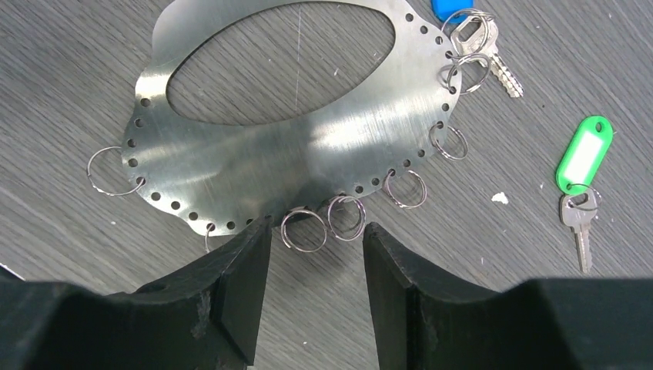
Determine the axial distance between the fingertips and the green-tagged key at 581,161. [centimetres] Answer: 5.4 centimetres or so.
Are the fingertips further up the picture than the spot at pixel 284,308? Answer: Yes.
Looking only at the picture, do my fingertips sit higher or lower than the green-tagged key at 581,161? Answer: In the picture, the fingertips appear lower than the green-tagged key at 581,161.
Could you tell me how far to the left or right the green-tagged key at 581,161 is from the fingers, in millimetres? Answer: Maybe 156 millimetres to the right.
